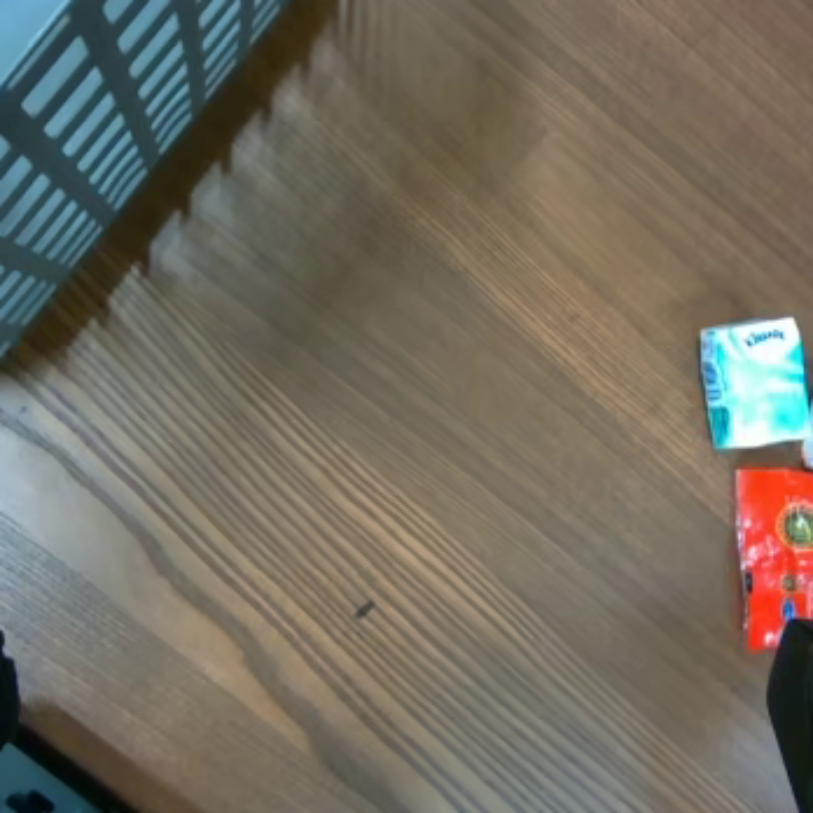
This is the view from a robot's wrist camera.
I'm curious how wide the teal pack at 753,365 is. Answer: About 55 millimetres
